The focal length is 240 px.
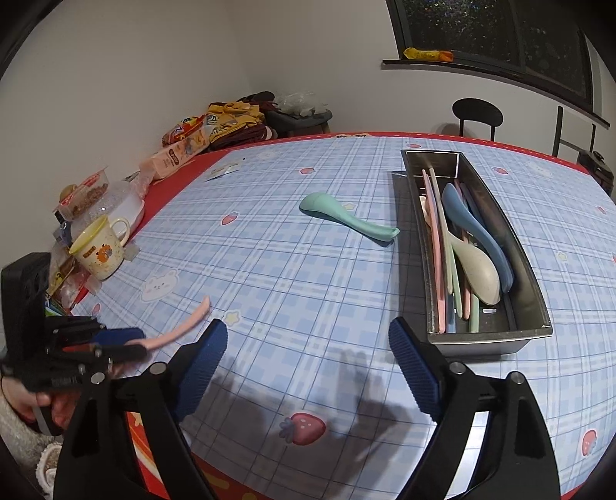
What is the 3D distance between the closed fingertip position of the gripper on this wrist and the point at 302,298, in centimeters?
7.7

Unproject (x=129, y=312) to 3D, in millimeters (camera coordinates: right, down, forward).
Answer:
(-232, 74, 240)

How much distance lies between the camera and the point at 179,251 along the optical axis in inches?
12.17

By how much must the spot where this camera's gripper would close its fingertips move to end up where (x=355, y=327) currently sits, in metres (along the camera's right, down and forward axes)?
(0.037, 0.019, 0.046)

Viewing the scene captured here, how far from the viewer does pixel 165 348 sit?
193 mm

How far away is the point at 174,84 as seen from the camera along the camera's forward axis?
67.7 cm

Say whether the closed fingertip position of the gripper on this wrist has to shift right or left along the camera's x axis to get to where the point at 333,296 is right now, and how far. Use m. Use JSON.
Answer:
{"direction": "right", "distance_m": 0.023}

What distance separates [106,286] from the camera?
298 mm

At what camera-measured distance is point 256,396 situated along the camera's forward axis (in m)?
0.15

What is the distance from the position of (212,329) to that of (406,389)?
5.01 inches

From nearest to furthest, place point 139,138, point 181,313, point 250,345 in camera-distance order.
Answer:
1. point 250,345
2. point 181,313
3. point 139,138

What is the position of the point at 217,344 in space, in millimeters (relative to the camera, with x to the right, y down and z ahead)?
(-39, 39, 93)

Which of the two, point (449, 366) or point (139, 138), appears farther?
point (139, 138)

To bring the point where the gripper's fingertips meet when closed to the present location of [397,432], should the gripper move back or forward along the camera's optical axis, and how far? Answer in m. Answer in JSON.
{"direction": "back", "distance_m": 0.019}

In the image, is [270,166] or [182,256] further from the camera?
[270,166]

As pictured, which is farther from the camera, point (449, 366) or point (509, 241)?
point (509, 241)

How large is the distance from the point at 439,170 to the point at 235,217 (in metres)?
0.31

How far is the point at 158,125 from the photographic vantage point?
676 millimetres

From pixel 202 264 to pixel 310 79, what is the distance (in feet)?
3.98

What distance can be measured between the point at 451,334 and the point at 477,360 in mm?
53

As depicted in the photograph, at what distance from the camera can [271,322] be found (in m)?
0.20

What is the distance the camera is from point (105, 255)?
291mm

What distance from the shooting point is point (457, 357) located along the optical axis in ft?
0.43

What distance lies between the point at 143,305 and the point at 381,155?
448 mm

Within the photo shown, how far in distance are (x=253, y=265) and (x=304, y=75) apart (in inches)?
48.37

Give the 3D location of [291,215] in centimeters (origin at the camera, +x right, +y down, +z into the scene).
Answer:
(-1.9, -5.3, 30.5)

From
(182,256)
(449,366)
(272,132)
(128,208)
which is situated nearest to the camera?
(449,366)
